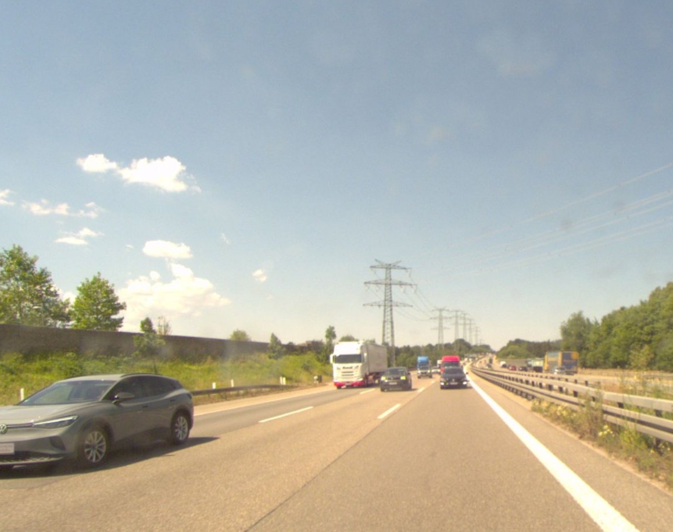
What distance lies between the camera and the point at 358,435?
41.8 ft

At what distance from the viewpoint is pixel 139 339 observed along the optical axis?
4999cm

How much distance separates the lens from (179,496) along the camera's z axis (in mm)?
7457

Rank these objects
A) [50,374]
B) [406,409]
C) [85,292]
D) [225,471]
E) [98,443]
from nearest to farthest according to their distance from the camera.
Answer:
[225,471] < [98,443] < [406,409] < [50,374] < [85,292]

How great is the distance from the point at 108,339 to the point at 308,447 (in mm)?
43222

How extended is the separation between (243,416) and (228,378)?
38907 millimetres

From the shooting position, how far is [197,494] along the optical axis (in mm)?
7521

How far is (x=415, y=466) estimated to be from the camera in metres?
8.31

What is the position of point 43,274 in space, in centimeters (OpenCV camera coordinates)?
(-2490, 150, 5444)

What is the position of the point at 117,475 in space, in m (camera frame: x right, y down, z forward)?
(-3.62, 3.60, 9.45)

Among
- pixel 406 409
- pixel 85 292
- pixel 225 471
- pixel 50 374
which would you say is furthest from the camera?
pixel 85 292

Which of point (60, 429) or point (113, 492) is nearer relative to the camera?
point (113, 492)

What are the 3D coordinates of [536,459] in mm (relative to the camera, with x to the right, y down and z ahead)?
(3419, 3268, 8182)

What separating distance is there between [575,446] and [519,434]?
2.25 meters

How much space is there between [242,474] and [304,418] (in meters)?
9.56

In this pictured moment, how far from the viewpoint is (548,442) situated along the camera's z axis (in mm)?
9865

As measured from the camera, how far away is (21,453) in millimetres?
9217

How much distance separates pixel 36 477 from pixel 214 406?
1789 centimetres

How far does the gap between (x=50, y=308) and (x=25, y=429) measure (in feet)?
153

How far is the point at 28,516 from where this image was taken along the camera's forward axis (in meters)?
7.09

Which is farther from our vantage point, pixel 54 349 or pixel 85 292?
pixel 85 292

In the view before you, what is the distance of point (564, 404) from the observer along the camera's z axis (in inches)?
521

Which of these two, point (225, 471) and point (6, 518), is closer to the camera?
point (6, 518)
